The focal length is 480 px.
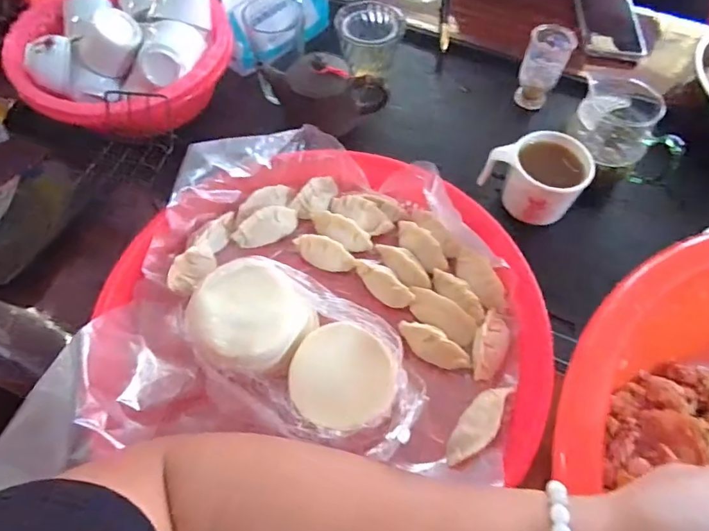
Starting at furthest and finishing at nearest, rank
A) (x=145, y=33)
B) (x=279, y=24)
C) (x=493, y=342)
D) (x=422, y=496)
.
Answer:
(x=279, y=24), (x=145, y=33), (x=493, y=342), (x=422, y=496)

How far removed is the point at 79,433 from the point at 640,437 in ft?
1.28

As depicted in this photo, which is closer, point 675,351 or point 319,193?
point 675,351

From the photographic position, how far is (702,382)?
380mm

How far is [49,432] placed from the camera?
1.112ft

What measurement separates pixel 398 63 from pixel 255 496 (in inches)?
22.00

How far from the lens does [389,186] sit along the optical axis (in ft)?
1.63

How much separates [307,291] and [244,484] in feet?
0.55

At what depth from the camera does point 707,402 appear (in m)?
0.37

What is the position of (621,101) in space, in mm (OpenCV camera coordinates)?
(284, -175, 494)

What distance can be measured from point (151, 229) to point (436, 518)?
332 millimetres

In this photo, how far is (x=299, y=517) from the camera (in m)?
0.23

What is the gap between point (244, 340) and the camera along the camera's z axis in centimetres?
34.5

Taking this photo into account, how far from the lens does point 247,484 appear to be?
9.36 inches

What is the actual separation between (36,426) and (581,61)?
28.21 inches

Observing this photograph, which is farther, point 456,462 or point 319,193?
point 319,193

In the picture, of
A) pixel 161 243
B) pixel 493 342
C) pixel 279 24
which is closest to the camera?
pixel 493 342

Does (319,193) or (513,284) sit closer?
(513,284)

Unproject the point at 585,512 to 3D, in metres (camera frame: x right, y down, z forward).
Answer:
(0.097, 0.103, 0.206)

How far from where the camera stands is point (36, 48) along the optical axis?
19.28 inches

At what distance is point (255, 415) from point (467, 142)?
445mm

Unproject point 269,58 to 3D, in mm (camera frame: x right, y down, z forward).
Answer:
(-109, -266, 605)

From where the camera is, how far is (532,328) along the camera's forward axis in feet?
1.30
